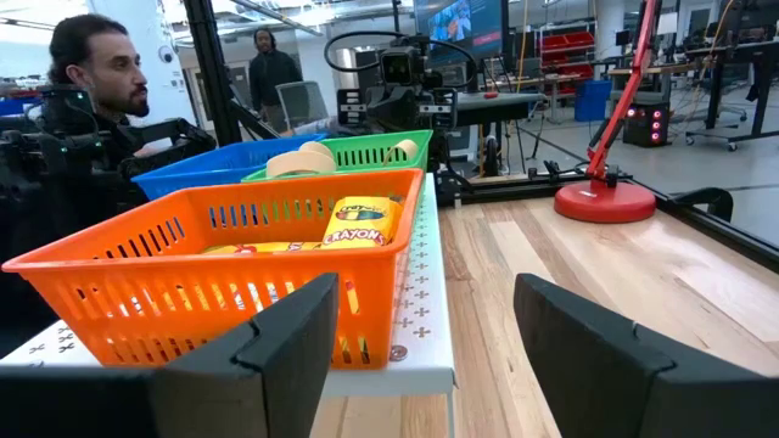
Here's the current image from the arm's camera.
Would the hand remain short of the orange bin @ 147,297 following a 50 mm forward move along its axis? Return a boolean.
False
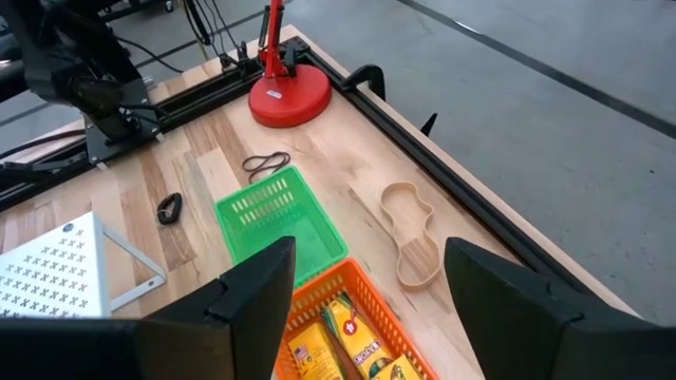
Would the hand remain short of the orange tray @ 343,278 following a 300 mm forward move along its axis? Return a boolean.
False
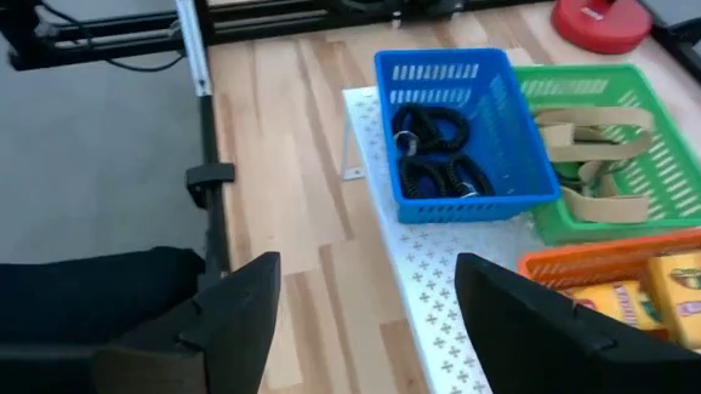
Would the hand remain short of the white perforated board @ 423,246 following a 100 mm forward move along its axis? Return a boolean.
True
